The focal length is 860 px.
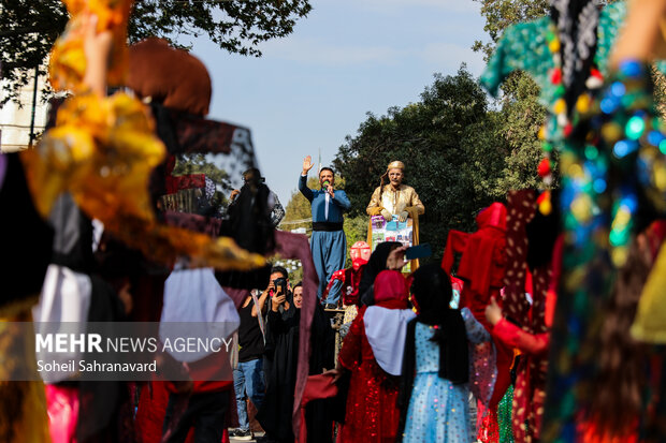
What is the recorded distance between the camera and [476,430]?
30.8ft

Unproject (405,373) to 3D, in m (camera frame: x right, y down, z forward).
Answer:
(0.49, 1.02, 5.75)

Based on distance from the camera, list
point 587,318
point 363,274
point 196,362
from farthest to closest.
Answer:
point 363,274 > point 196,362 > point 587,318

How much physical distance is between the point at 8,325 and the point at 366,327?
3616mm

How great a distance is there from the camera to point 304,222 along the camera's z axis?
170ft

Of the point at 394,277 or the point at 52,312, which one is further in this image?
the point at 394,277

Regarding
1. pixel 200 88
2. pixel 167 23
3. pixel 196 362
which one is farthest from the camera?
pixel 167 23

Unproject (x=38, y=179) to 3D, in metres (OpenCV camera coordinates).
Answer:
(-0.85, -0.12, 2.46)

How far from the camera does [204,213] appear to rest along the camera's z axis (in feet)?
12.0

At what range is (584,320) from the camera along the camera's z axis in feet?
7.20

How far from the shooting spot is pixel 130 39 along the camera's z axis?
1262cm

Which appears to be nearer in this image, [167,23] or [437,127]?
[167,23]

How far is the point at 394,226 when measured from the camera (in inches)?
483

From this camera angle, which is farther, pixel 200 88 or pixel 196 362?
pixel 196 362

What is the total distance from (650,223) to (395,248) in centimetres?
462

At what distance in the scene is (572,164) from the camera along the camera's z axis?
232 centimetres

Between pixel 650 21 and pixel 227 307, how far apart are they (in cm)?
286

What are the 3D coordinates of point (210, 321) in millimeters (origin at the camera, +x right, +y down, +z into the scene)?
(-643, 522, 4473)

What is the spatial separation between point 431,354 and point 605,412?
3372 mm

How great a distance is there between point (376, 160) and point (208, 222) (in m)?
26.7

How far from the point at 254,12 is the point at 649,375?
1174 cm

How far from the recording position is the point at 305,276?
5.25m

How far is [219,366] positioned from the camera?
15.7 feet
